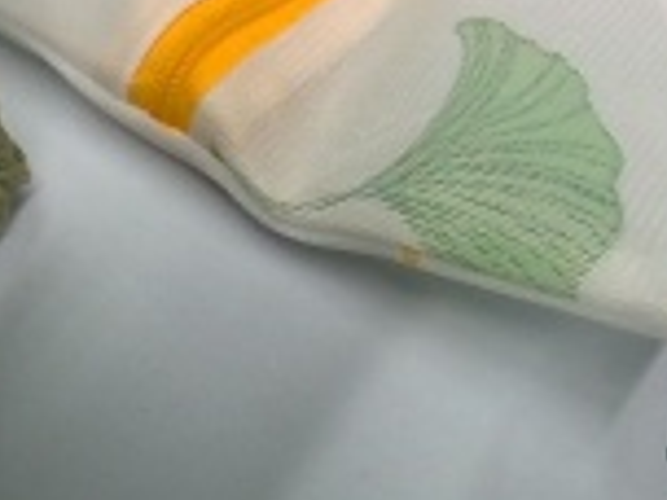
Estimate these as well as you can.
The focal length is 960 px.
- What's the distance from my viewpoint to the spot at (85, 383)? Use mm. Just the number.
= 127
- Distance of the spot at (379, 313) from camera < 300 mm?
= Yep
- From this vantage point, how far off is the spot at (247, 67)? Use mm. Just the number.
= 151
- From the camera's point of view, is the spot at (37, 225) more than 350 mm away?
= Nope
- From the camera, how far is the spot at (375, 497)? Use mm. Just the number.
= 120
